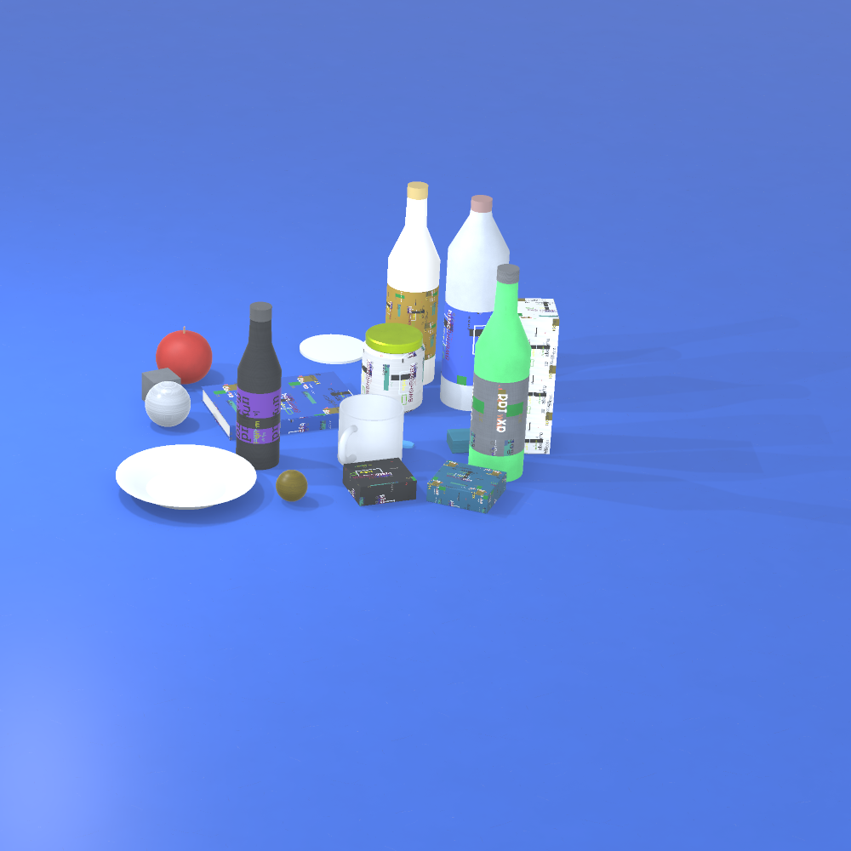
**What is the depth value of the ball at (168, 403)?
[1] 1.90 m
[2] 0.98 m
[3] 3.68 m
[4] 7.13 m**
3

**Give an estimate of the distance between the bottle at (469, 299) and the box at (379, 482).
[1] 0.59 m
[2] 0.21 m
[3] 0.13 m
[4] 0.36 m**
4

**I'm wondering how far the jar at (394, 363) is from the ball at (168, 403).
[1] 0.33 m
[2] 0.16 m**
1

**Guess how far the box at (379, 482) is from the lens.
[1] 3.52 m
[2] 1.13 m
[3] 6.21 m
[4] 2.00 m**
1

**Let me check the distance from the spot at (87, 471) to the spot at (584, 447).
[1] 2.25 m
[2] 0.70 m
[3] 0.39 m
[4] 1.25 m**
2

